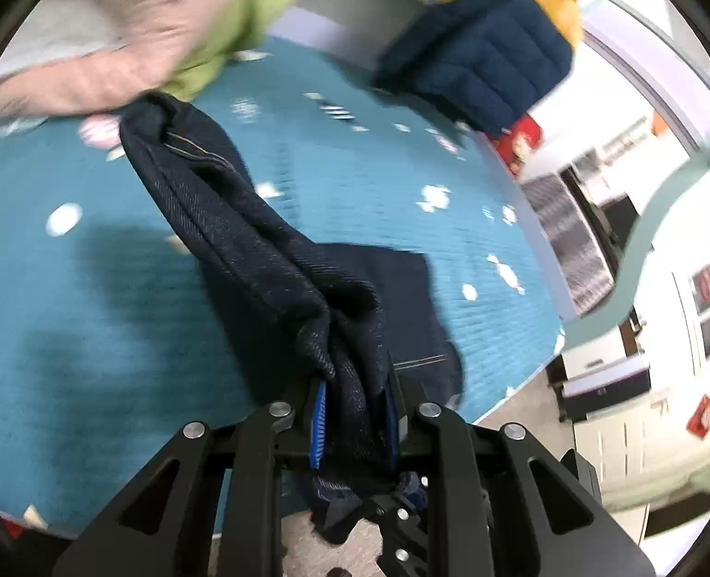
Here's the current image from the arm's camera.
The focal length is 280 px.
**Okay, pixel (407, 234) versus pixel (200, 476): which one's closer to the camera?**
Pixel (200, 476) is closer.

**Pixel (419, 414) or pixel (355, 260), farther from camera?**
Looks like pixel (355, 260).

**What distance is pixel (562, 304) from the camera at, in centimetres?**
I'd estimate 84.3 cm.

